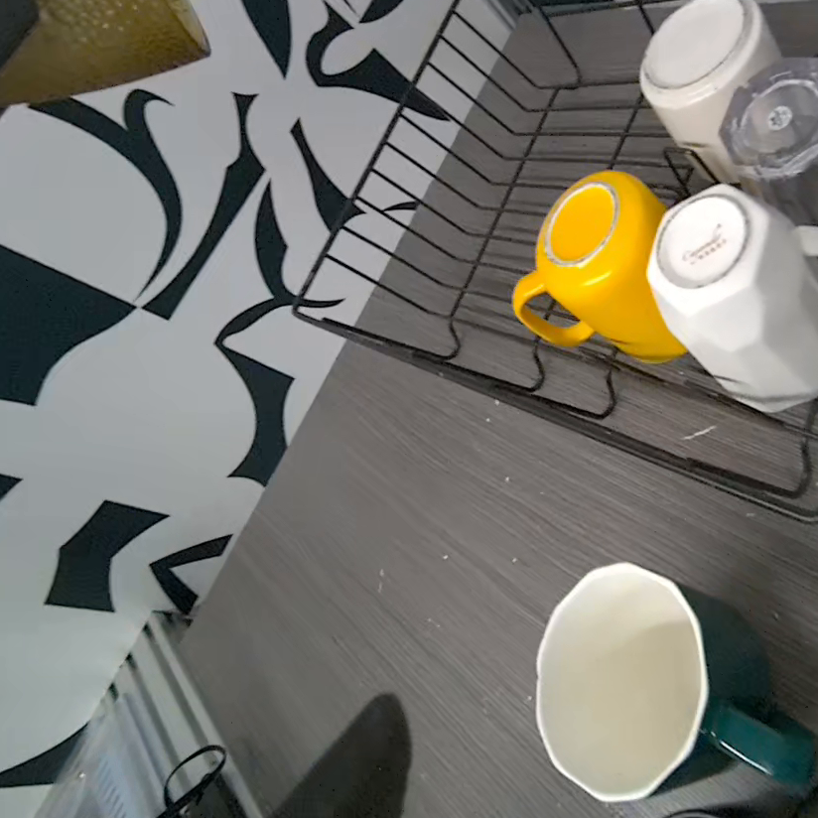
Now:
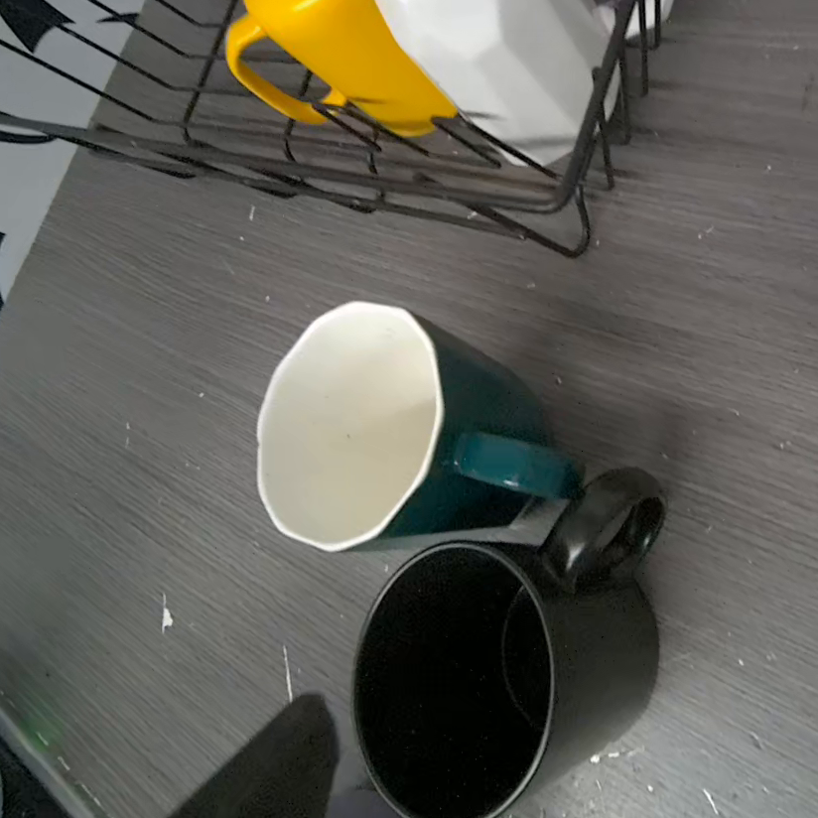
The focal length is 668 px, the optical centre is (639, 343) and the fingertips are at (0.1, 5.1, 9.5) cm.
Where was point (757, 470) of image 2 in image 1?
out of view
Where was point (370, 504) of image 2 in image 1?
[639, 767]
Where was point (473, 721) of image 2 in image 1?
out of view
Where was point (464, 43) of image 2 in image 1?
[729, 341]
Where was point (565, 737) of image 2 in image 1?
out of view
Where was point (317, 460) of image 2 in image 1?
[592, 704]
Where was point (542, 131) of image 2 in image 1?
[781, 392]
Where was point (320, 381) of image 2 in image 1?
[597, 637]
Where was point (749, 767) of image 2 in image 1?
out of view
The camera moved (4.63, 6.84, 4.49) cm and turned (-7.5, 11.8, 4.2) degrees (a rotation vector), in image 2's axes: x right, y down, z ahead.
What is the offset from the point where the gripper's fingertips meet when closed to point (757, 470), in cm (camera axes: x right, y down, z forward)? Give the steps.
Same point in image 1: out of view, so can't triangulate
Estimated depth: about 29.4 cm
Right of the camera: about 5.2 cm
Down from the camera: about 5.2 cm
Offset = (right, down, depth) - fingertips = (5.2, 5.2, 29.4) - (0.1, 5.1, 9.5) = (5.1, 0.1, 19.9) cm
Between the fingers? no
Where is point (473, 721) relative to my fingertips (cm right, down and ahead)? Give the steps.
Same point in image 1: out of view, so can't triangulate
Estimated depth: about 26.7 cm
Right of the camera: about -6.6 cm
Down from the camera: about 14.1 cm
Offset = (right, down, depth) - fingertips = (-6.6, 14.1, 26.7) - (0.1, 5.1, 9.5) = (-6.7, 9.0, 17.2) cm
Between the fingers? no
